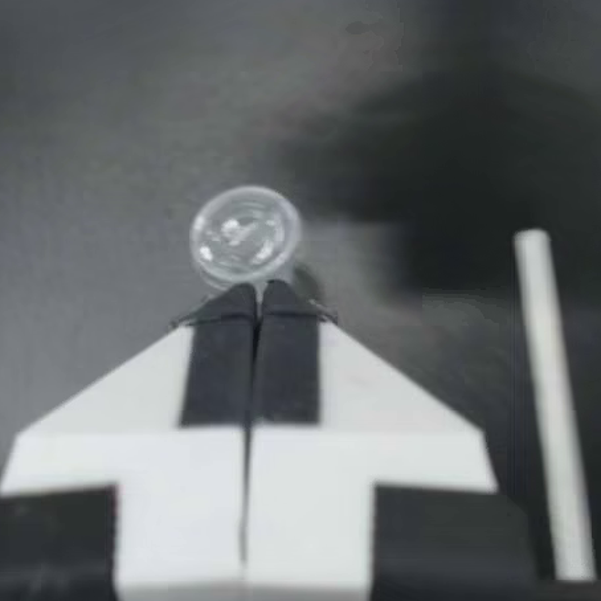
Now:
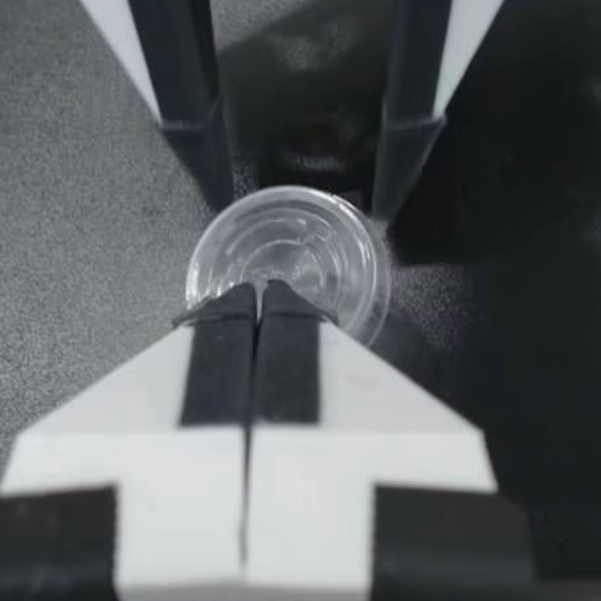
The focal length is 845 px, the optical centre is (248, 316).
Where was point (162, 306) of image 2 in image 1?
[171, 260]
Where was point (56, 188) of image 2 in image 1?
[110, 190]
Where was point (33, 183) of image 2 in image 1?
[95, 186]
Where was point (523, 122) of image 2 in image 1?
[393, 175]
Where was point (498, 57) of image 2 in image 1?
[383, 140]
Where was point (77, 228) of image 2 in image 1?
[121, 214]
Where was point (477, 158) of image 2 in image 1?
[365, 192]
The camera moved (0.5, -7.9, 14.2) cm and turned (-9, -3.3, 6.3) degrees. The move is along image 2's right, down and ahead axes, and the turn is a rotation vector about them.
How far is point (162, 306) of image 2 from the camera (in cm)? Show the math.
Match in image 1: (171, 260)
Lens distortion: small
Without the rotation = (171, 260) rotated by (9, 3.3, -6.3) degrees = (206, 131)
Parallax in y = 131 - 306 = -175 px
Pixels from centre = 131 - 316 = -185 px
Depth = (focal length · move down - pixels from centre · move ahead) / parallax = (845 · (-7.9) - (-185) · 14.2) / (-175) = (-6675.5 - (-2627)) / (-175) = -4048.5 / (-175) = 23.1 cm
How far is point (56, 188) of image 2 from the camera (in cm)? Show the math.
Match in image 1: (110, 190)
Lens distortion: small
Without the rotation = (110, 190) rotated by (9, 3.3, -6.3) degrees = (135, 66)
Parallax in y = 66 - 188 = -122 px
Pixels from centre = 66 - 316 = -250 px
Depth = (focal length · move down - pixels from centre · move ahead) / parallax = (845 · (-7.9) - (-250) · 14.2) / (-122) = (-6675.5 - (-3550)) / (-122) = -3125.5 / (-122) = 25.6 cm
